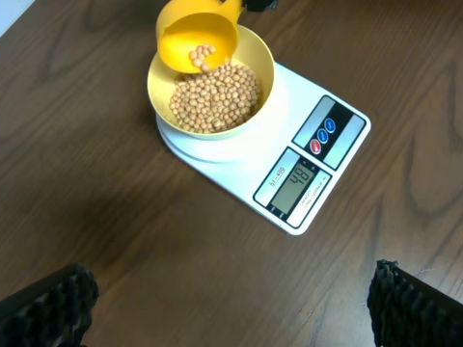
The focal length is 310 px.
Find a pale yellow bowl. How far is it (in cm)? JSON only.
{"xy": [253, 53], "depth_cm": 30.9}
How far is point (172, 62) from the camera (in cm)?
25.4
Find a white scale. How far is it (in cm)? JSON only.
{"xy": [278, 165], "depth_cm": 31.9}
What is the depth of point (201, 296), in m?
0.306
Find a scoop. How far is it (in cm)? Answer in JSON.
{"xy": [197, 22], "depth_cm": 23.5}
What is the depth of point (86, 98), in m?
0.388
